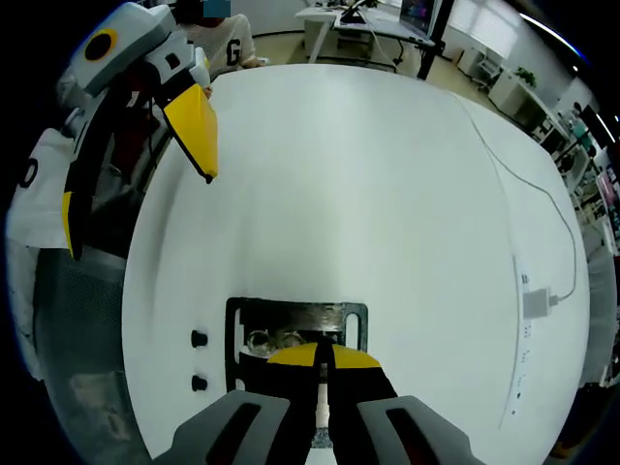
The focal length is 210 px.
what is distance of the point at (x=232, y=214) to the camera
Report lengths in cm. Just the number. 21.5
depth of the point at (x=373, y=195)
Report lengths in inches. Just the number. 9.0
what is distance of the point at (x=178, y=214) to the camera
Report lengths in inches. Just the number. 8.4
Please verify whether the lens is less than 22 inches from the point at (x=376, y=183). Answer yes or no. yes
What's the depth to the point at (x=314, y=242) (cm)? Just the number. 20.8
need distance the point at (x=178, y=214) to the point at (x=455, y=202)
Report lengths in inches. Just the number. 14.3
